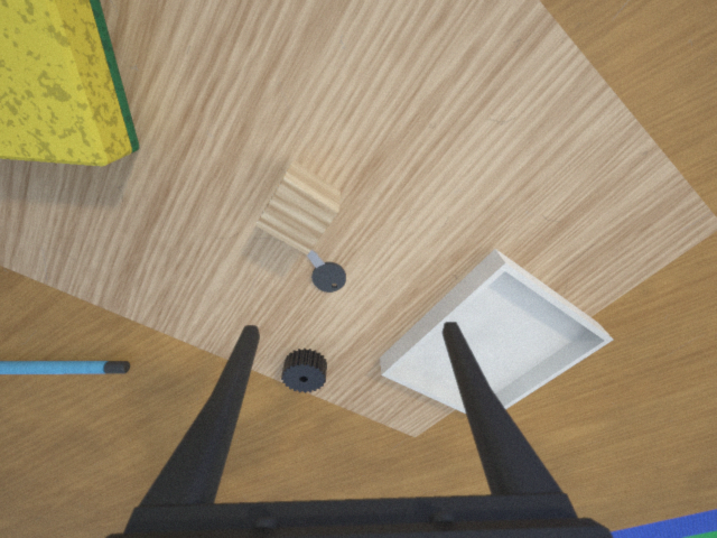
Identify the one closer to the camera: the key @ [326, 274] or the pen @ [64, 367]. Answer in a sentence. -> It's the key.
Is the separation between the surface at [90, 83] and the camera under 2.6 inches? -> No
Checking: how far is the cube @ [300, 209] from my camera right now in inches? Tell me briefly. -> Depth: 6.1 inches.
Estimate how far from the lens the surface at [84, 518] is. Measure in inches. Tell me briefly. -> Maybe 16.0 inches.
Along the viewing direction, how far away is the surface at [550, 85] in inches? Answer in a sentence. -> The surface at [550, 85] sits about 6.0 inches away.
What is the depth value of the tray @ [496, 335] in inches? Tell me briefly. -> About 9.4 inches from the camera.
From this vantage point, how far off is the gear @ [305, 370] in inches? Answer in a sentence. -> Its depth is about 9.3 inches.
